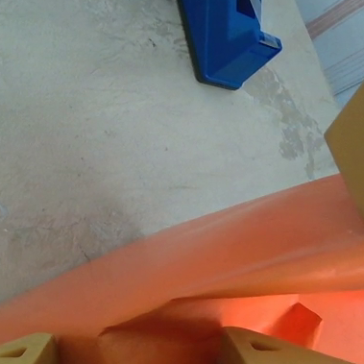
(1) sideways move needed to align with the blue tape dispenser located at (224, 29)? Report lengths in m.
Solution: Right: 0.083 meters.
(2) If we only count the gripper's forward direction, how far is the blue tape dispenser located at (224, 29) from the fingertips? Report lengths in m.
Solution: ~0.317 meters.
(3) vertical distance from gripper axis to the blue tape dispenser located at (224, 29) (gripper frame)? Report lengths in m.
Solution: Up: 0.071 meters.
